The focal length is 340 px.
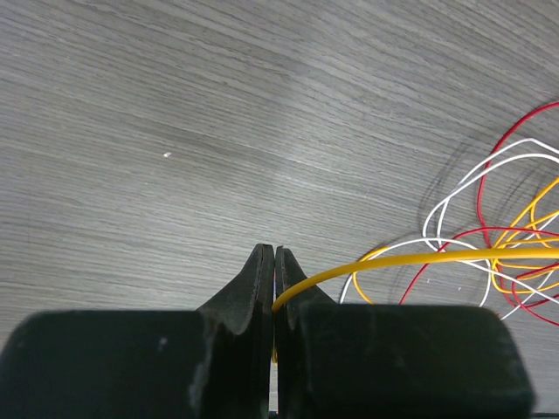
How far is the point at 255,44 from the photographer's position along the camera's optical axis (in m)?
0.14

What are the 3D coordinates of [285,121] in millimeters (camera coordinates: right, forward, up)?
(2, 166, 43)

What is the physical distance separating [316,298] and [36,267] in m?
0.17

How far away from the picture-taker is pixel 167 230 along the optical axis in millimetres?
185

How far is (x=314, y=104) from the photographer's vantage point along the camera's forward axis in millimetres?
165

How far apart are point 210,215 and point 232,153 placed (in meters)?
0.04

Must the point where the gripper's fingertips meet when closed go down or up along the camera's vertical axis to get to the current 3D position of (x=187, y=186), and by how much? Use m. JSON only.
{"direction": "up", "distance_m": 0.031}

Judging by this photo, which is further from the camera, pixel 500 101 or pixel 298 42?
pixel 500 101

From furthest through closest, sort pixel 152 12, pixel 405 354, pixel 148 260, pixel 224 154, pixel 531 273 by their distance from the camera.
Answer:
pixel 531 273
pixel 148 260
pixel 224 154
pixel 152 12
pixel 405 354

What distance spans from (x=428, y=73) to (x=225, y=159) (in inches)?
4.27

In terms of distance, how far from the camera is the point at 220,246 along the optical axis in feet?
0.65

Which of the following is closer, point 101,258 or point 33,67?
point 33,67

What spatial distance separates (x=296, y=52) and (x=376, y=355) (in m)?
0.14

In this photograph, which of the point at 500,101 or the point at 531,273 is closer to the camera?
the point at 500,101

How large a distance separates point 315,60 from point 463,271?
196mm

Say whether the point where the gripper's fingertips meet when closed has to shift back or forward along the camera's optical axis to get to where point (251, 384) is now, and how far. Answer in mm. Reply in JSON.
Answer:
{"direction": "back", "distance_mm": 90}

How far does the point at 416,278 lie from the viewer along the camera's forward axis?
0.788 ft

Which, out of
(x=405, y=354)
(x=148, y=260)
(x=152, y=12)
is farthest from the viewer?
(x=148, y=260)

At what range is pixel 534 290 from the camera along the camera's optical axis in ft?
0.92

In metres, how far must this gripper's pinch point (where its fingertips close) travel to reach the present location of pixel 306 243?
0.06

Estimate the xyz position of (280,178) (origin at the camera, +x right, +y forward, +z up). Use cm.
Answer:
(0.0, 18.2, 1.7)

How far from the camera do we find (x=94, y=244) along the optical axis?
18.1 cm

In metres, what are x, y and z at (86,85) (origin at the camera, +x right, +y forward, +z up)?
(-0.080, 0.140, 0.052)

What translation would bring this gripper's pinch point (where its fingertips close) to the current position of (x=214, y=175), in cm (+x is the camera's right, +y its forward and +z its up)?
(-3.0, 2.4, 3.6)

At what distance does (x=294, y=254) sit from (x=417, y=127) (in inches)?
3.98

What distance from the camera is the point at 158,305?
0.699 ft

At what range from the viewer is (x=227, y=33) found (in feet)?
0.46
